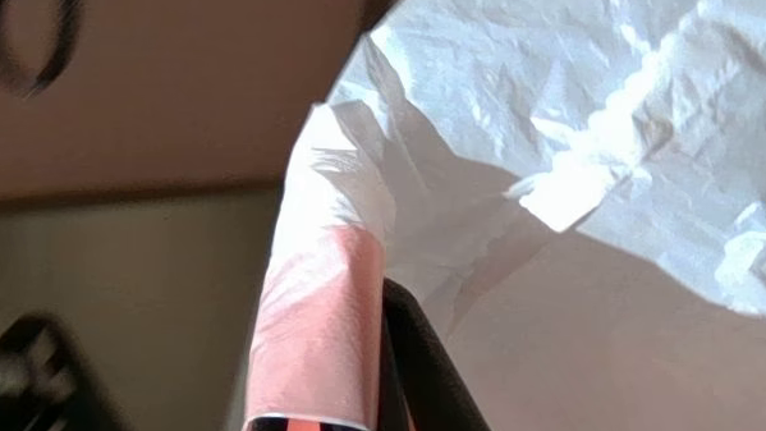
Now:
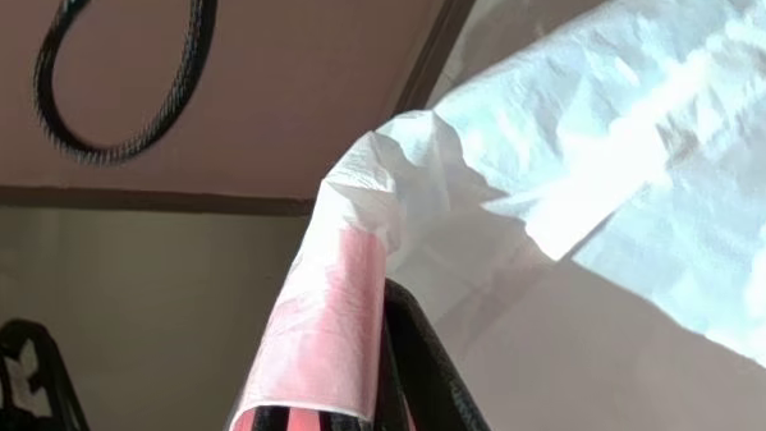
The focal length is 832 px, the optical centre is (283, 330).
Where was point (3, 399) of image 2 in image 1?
[27, 383]
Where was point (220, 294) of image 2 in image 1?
[203, 279]
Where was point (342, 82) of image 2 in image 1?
[285, 58]
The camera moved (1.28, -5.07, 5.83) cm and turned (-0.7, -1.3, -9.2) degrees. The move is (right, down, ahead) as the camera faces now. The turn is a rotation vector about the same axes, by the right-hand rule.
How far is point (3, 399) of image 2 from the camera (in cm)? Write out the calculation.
Match in image 1: (27, 383)
Lens distortion: small
Without the rotation = (27, 383) rotated by (0.7, 1.3, 9.2) degrees = (43, 333)
Parallax in y = 333 − 399 = -66 px
Pixels from centre = 333 − 330 = 3 px
Depth = (focal length × move down − pixels from centre × move ahead) / parallax = (832 × (-5.07) − 3 × 5.83) / (-66) = (-4218.24 − 17.49) / (-66) = -4235.73 / (-66) = 64.2 cm
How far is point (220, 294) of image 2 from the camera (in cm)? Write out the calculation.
Match in image 1: (203, 279)
Lens distortion: small
Without the rotation = (203, 279) rotated by (0.7, 1.3, 9.2) degrees = (232, 258)
Parallax in y = 258 − 294 = -36 px
Pixels from centre = 258 − 330 = -72 px
Depth = (focal length × move down − pixels from centre × move ahead) / parallax = (832 × (-5.07) − (-72) × 5.83) / (-36) = (-4218.24 − (-419.76)) / (-36) = -3798.48 / (-36) = 105.5 cm
